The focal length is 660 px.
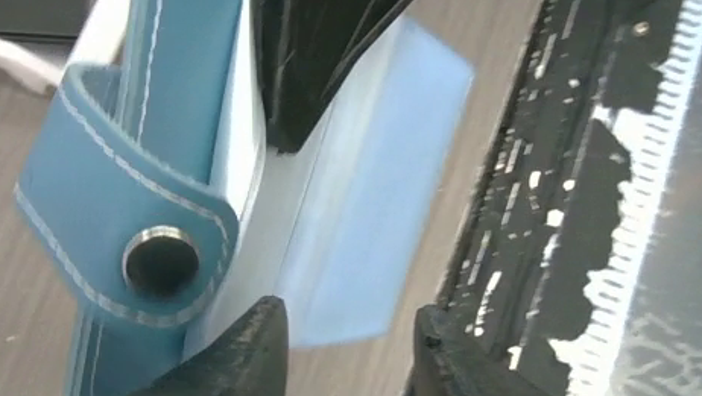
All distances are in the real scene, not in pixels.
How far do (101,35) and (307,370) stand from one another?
0.294 metres

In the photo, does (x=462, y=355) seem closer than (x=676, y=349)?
Yes

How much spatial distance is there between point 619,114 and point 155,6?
0.482 meters

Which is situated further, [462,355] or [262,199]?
[262,199]

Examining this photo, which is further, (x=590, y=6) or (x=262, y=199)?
(x=590, y=6)

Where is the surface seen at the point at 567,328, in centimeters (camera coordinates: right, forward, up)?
(16.2, 48.3, -9.8)

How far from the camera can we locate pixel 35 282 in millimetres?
493

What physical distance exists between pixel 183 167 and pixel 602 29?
501mm

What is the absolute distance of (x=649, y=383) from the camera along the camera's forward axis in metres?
0.474

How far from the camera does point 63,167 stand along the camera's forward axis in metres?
0.105

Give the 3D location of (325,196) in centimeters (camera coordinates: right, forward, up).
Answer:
(-0.6, 16.3, 0.0)

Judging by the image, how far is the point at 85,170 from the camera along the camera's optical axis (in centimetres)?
10.4

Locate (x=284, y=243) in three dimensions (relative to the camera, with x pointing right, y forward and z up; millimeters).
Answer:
(-16, 156, -11)

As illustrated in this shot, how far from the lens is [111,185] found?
0.104 m

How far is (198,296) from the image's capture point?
0.368ft

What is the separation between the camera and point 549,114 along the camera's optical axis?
0.526 meters

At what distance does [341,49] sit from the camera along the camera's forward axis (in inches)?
5.61

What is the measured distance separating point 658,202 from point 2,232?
507 mm

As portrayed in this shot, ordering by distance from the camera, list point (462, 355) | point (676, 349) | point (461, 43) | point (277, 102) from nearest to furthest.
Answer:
point (462, 355)
point (277, 102)
point (676, 349)
point (461, 43)

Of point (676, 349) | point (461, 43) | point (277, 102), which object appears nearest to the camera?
point (277, 102)

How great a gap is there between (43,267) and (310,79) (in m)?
0.431

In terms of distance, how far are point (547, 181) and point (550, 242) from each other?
0.048 meters

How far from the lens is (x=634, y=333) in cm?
48.3
